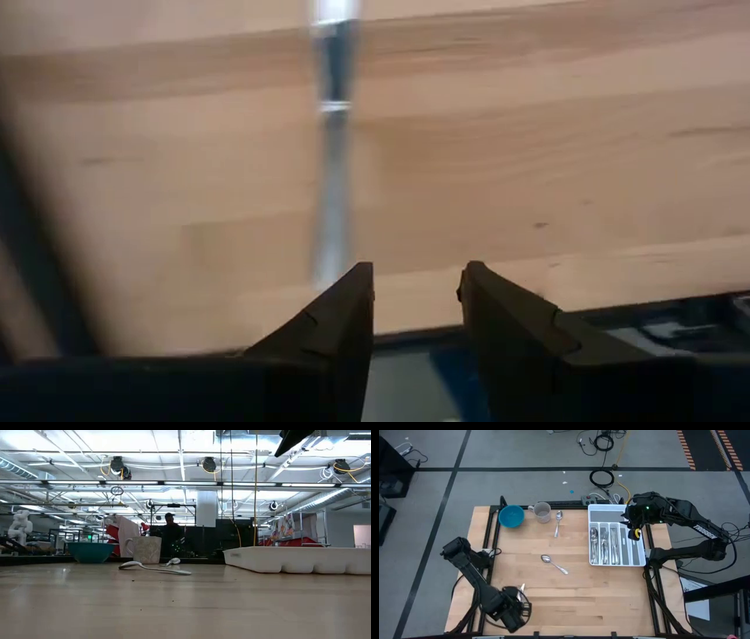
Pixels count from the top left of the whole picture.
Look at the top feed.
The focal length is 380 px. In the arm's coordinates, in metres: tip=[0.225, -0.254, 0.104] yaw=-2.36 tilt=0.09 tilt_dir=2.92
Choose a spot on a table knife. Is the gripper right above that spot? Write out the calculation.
Table knife: pixel (334, 176)
Spot straight below the gripper: (387, 168)
Offset right in the image: about -0.029 m
Offset up in the image: about -0.004 m
Image right, in the arm's axes = (cos(yaw), sin(yaw)) = (cos(-2.36), sin(-2.36)) = (-0.710, -0.704)
Image up, in the arm's axes = (-sin(yaw), cos(yaw)) = (0.704, -0.710)
Move = offset right * image right + offset up * image up = -0.029 * (-0.710, -0.704) + (-0.004) * (0.704, -0.710) = (0.018, 0.023) m
New position = tip + move = (0.225, -0.254) + (0.018, 0.023) = (0.243, -0.231) m
Distance to move = sqrt(0.018^2 + 0.023^2) = 0.029 m
Lined up (within 0.02 m)? 0.029 >= 0.02, so no
